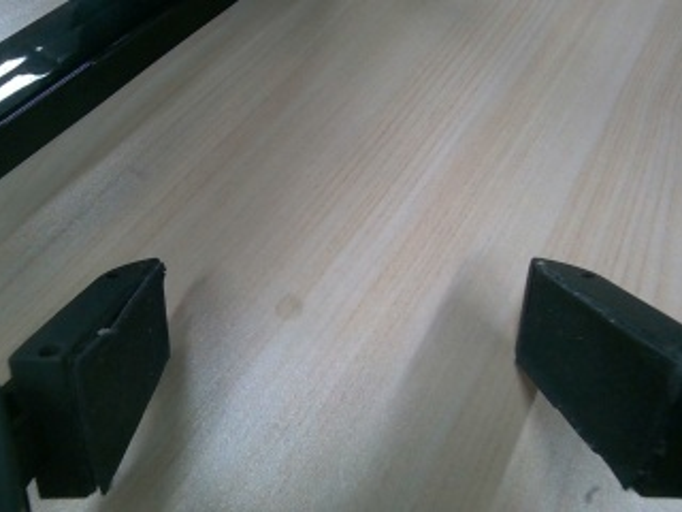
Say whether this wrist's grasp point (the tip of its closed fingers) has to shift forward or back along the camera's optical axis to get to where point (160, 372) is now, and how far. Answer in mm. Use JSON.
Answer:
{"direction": "back", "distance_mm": 22}

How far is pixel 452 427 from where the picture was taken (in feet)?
0.321

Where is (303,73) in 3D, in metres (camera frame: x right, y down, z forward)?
(-0.012, -0.058, 0.146)

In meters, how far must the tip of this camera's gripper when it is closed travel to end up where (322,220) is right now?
0.018

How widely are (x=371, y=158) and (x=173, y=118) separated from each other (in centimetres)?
5.9

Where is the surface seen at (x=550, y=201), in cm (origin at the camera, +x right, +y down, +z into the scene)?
(5.6, -1.5, 13.0)

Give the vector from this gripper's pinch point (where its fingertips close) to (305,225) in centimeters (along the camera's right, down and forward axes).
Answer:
(-0.8, -1.5, 0.5)

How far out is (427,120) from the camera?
14.1 centimetres

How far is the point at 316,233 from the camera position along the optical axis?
118 millimetres

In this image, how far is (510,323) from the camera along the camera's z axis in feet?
0.364

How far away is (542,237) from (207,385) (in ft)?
0.297

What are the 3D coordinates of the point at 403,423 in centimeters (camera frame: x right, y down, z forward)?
(1.3, 3.5, 9.7)

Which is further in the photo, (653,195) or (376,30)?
(376,30)

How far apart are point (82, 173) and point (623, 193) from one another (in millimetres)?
148

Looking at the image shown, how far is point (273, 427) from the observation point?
9.4cm

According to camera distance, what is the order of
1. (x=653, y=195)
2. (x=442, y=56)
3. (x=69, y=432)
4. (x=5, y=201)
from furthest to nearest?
(x=442, y=56) > (x=653, y=195) > (x=5, y=201) > (x=69, y=432)

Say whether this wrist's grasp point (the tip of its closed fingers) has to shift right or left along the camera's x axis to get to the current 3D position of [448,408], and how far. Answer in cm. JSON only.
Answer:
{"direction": "right", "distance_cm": 2.3}

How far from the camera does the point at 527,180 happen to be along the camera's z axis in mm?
133

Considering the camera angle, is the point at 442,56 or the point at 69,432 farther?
the point at 442,56

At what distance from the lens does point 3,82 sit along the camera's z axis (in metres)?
0.117

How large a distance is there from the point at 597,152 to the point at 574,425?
0.299ft

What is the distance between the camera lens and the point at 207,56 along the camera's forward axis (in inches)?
5.77

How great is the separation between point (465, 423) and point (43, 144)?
130mm

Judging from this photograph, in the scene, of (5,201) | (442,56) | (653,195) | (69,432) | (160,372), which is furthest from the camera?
(442,56)

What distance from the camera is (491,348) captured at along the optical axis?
10.7 cm

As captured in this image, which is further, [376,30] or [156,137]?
[376,30]

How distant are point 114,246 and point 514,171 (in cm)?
10.9
